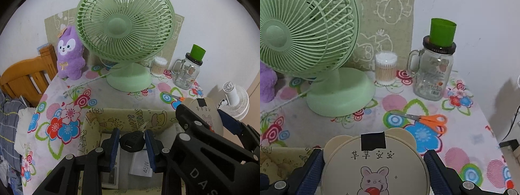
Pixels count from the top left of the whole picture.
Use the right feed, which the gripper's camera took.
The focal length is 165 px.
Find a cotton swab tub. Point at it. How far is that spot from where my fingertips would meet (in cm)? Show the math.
Where the fingertips would meet: at (375, 154), depth ≈ 12.9 cm
Cotton swab tub: at (385, 68), depth ≈ 38.9 cm
Ahead = object depth - fingertip depth = 38.9 - 12.9 = 26.0 cm
Right of the fingertips ≈ 2.6 cm
Down from the fingertips ≈ -13.7 cm
Straight-line distance = sqrt(ahead^2 + right^2 + down^2) = sqrt(26.0^2 + 2.6^2 + (-13.7)^2) = 29.5 cm
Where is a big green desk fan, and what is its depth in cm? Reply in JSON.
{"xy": [301, 33], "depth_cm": 17.7}
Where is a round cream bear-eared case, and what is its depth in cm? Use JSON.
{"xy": [374, 187], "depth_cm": 9.9}
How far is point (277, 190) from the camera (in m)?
0.067
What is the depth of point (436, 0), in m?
0.336
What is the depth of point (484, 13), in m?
0.345
